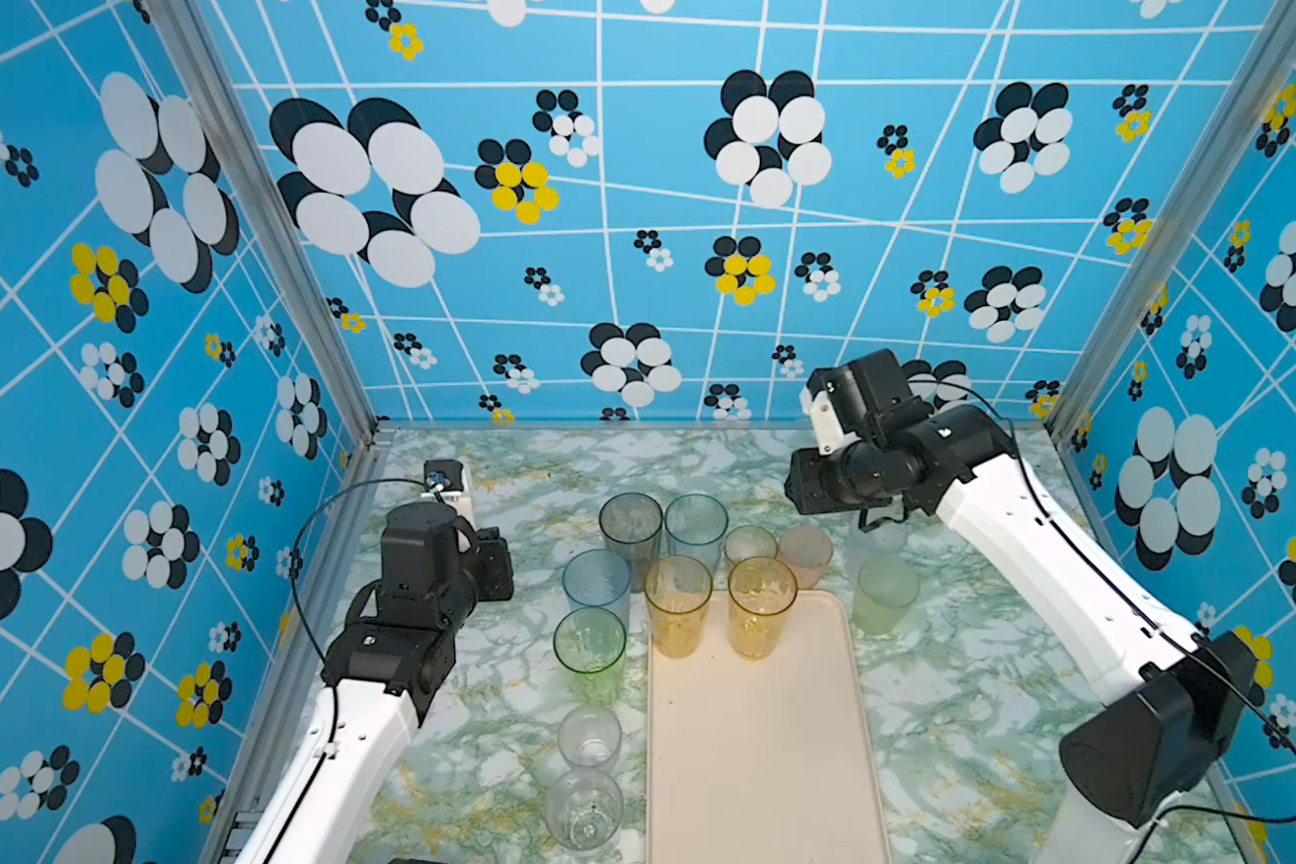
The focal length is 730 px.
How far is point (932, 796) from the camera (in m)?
0.850
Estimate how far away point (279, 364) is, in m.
1.023
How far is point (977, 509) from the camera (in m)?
0.538
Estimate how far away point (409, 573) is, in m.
0.580
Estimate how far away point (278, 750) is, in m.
0.908
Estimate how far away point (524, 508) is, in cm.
112.3
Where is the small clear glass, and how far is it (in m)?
(589, 735), 0.890 m
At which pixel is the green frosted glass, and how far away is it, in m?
(878, 612), 0.977 m
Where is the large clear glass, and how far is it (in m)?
(583, 807), 0.838 m
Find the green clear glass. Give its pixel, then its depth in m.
(589, 655), 0.836 m
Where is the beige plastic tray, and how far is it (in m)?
(759, 774), 0.857 m
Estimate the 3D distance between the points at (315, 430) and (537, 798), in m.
0.664
